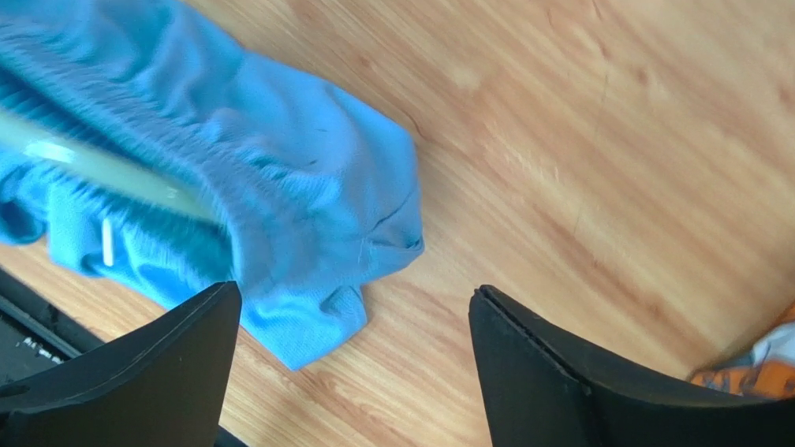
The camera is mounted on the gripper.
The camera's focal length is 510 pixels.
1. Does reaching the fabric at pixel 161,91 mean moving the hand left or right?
Left.
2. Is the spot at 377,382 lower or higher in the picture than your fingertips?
Lower.
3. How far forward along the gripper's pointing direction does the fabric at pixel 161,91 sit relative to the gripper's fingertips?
Around 15.2 centimetres.
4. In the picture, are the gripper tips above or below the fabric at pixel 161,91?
Below.
